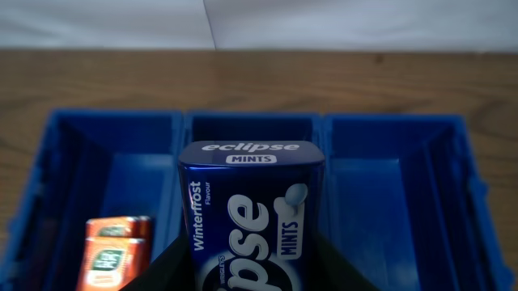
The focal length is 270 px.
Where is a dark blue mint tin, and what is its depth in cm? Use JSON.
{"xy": [252, 180], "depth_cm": 6.2}
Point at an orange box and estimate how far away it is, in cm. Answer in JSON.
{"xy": [112, 259], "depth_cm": 18.6}
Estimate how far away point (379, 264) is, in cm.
22.4
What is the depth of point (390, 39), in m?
0.29
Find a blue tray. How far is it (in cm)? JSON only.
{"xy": [405, 221], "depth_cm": 23.6}
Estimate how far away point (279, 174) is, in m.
0.06
